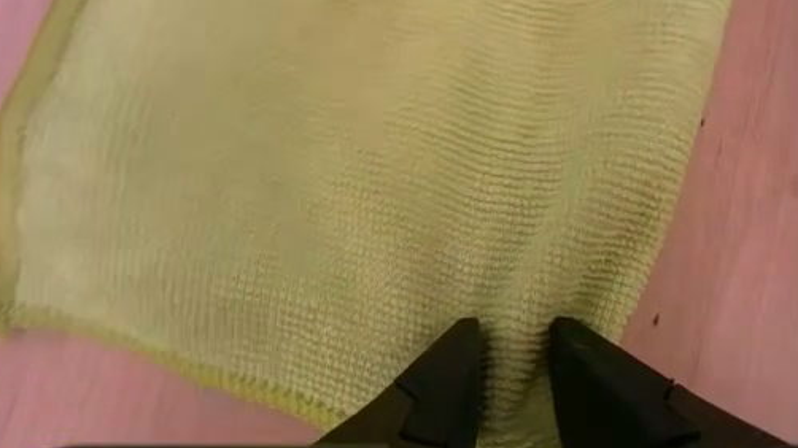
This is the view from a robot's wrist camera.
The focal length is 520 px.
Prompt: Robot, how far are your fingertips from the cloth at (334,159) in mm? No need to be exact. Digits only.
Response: 57

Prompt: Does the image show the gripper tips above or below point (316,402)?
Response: above

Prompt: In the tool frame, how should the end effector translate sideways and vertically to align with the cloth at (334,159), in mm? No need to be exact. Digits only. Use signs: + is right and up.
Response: [-39, 38]

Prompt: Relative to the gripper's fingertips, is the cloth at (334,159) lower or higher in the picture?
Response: higher

